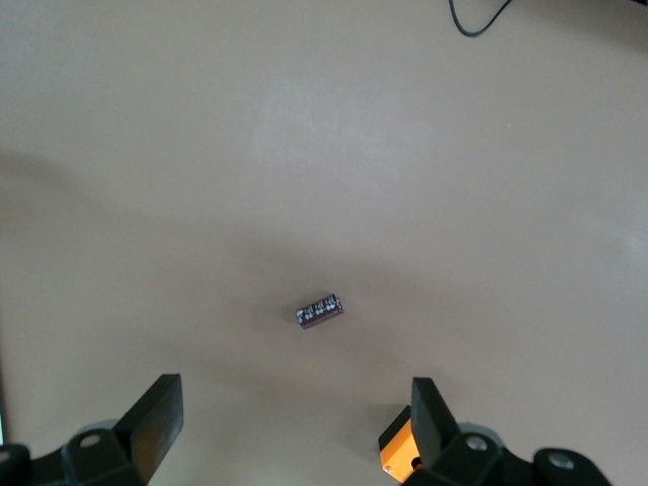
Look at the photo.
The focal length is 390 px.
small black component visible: true
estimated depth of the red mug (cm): can't see any red mug
